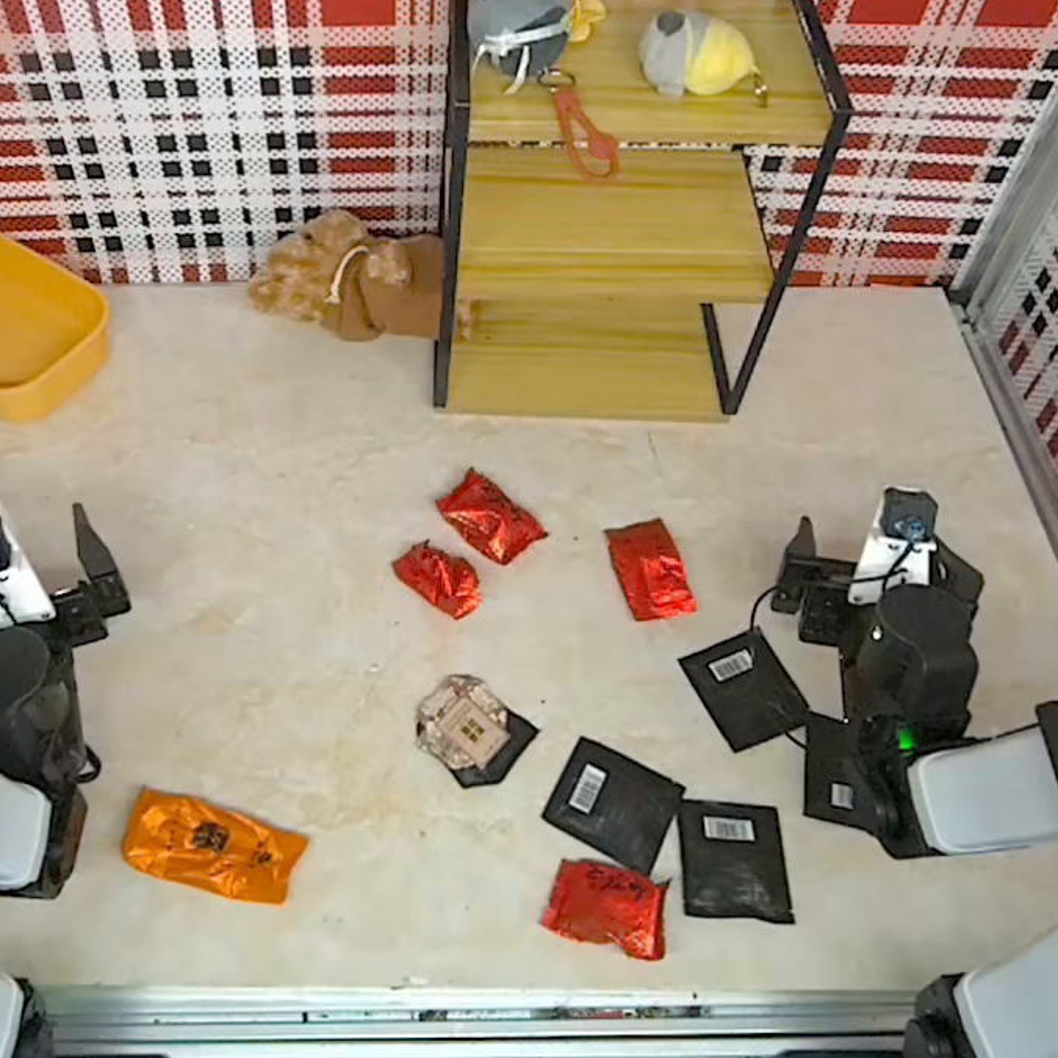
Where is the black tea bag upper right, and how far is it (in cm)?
(742, 681), 94.8 cm
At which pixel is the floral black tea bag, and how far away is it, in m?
(468, 728), 0.919 m
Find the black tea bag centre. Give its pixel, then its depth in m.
(620, 806), 0.885 m
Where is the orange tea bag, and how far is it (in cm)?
(227, 847), 85.3 cm
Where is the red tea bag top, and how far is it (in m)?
(481, 512), 1.032 m
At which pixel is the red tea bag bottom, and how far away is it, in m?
(618, 905), 0.803 m
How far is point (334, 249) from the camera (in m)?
1.150
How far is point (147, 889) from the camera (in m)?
0.856
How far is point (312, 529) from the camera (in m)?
1.058
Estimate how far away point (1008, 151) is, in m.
1.146
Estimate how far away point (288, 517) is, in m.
1.058
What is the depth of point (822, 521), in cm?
107.2
